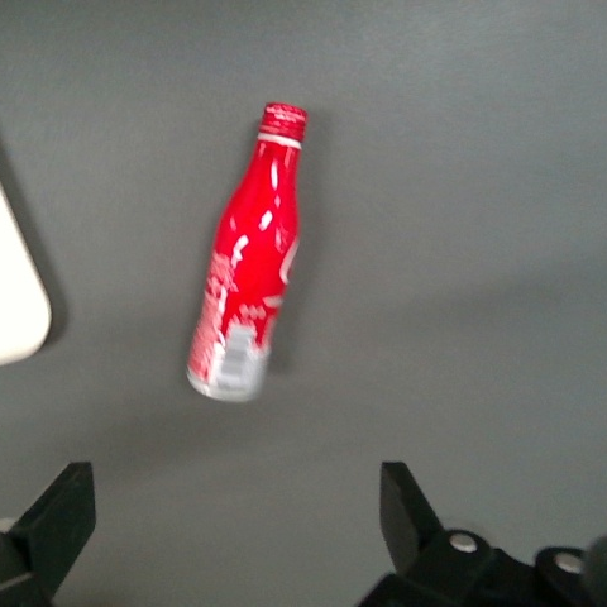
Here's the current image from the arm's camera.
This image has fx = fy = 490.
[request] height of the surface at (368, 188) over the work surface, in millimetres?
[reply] It's 0 mm up.
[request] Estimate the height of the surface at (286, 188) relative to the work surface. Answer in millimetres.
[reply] It's 39 mm up.
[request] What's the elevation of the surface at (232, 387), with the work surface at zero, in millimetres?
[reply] It's 44 mm up.
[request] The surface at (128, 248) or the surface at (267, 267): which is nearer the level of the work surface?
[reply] The surface at (128, 248) is lower.
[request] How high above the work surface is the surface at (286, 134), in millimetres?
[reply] It's 38 mm up.
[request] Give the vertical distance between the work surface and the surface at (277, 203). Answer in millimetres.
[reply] It's 44 mm up.
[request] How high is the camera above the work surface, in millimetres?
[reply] The camera is at 342 mm.
